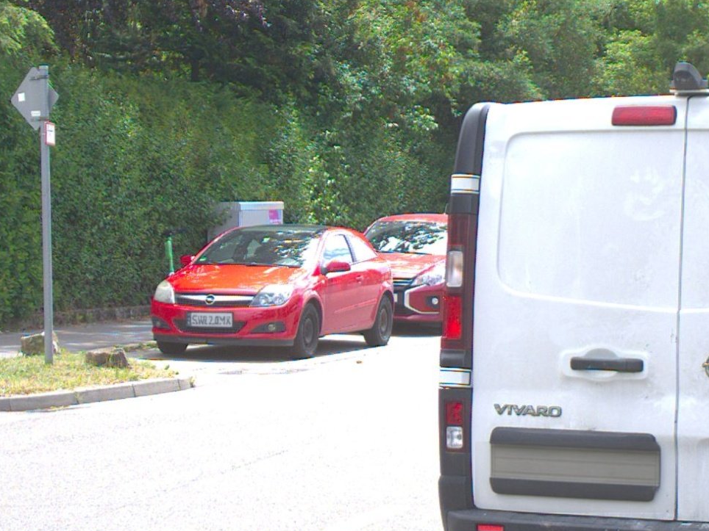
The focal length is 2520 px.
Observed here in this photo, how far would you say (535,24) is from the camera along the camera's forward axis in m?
45.6

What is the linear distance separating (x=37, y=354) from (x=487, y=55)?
21.0 meters

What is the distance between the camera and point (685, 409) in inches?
343

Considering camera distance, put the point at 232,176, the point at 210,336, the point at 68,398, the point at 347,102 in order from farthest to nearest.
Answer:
the point at 347,102 > the point at 232,176 > the point at 210,336 > the point at 68,398

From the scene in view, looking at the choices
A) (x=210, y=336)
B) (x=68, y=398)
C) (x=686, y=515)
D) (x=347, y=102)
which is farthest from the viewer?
(x=347, y=102)

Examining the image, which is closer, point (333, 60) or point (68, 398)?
point (68, 398)

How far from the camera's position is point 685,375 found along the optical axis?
868 cm

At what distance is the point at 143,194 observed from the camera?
32.3 metres

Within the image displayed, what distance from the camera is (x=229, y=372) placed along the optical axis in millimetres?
24999

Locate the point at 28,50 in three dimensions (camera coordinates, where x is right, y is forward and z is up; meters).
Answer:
(-3.56, 27.44, 2.34)

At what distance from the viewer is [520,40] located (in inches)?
1804

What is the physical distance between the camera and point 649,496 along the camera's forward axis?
8.78 meters

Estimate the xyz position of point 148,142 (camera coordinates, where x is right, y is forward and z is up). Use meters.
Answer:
(-2.68, 32.70, 1.59)

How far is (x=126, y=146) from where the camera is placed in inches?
1265

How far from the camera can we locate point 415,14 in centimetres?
4586

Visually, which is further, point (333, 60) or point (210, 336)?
point (333, 60)

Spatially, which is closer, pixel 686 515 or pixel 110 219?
pixel 686 515

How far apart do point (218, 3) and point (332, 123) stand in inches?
105

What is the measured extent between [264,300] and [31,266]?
169 inches

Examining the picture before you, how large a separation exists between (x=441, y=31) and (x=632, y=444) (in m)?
33.6

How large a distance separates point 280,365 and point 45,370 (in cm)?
399

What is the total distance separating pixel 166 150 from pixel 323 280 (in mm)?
7105

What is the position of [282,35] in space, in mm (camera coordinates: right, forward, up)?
(-1142, 39831, 3617)
